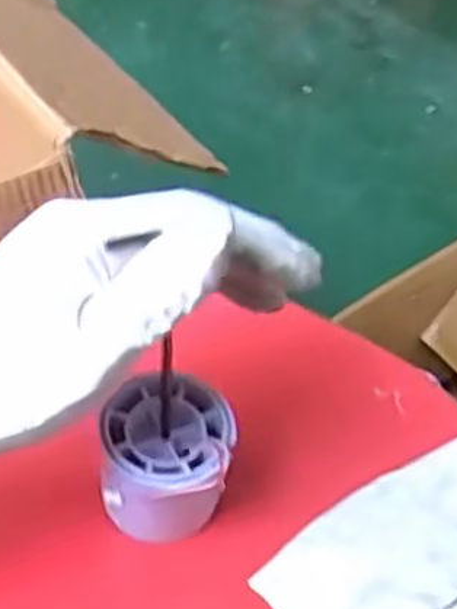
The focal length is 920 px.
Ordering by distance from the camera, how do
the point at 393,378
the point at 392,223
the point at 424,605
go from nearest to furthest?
the point at 424,605
the point at 393,378
the point at 392,223

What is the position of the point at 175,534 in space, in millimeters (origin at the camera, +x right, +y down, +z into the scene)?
(-23, 97, 394)

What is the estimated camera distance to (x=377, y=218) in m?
1.200

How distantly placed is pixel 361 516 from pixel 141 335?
158 mm

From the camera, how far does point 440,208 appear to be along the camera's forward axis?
1.214 metres

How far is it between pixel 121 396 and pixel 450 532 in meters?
0.148

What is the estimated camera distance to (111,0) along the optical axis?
1442mm

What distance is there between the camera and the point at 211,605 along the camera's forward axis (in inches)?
14.94

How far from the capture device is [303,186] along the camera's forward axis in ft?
4.094

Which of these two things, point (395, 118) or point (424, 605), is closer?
point (424, 605)

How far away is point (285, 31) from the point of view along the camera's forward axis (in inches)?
56.59

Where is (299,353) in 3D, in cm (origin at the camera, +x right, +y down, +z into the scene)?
(3.4, 2.4, 46.6)

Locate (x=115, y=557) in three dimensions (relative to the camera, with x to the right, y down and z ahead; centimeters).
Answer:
(-4.8, 10.6, 38.7)

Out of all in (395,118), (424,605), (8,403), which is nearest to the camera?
(8,403)

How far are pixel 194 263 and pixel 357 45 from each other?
121.1 cm

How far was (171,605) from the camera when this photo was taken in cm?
38.0

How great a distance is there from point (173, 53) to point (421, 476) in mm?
1124

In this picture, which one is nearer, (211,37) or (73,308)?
(73,308)

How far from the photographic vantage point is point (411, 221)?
1.195 m

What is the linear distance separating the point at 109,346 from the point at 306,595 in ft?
0.494

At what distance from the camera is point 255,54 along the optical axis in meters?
1.399

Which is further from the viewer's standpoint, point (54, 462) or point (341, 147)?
point (341, 147)

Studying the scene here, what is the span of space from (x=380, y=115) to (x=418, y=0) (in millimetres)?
333
